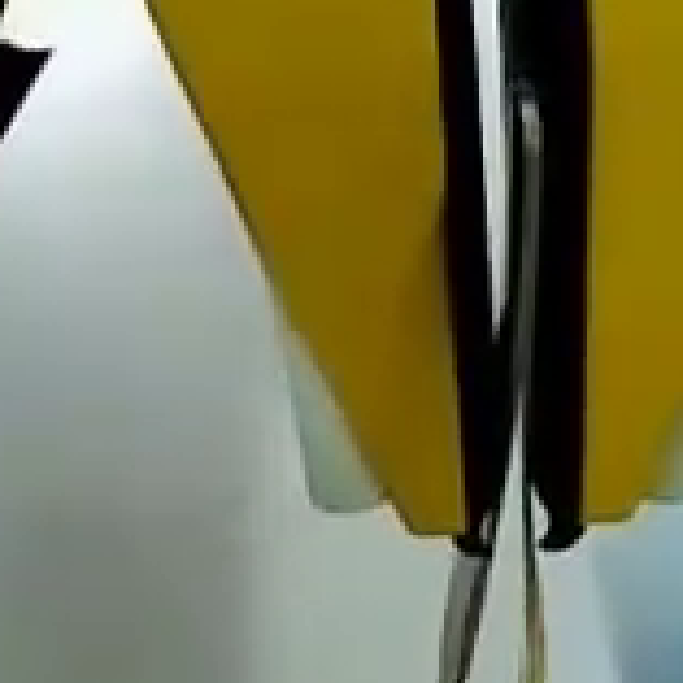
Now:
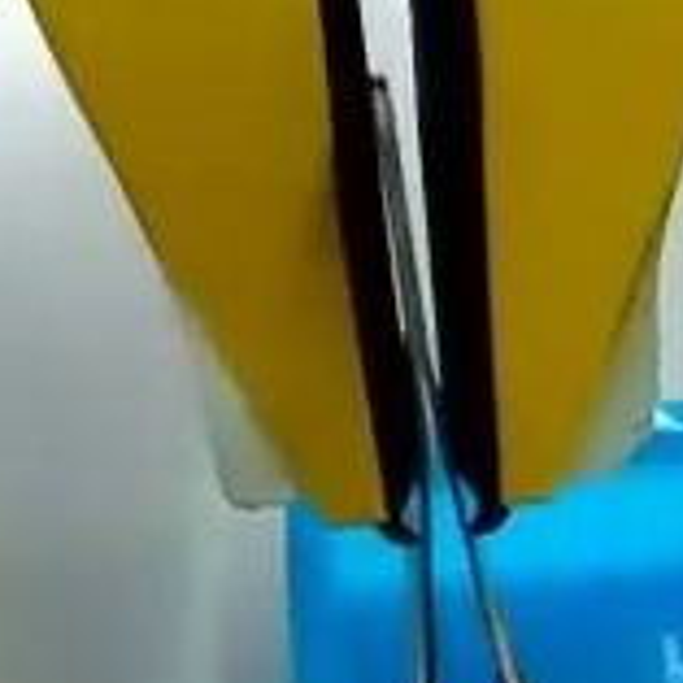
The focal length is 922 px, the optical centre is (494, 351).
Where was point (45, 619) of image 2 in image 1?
[387, 619]
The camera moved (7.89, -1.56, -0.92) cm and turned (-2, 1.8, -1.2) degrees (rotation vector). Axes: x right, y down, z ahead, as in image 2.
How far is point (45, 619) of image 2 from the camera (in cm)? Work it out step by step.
Match in image 1: (387, 619)
Lens distortion: too large to triangulate
Depth ~ 19.7 cm
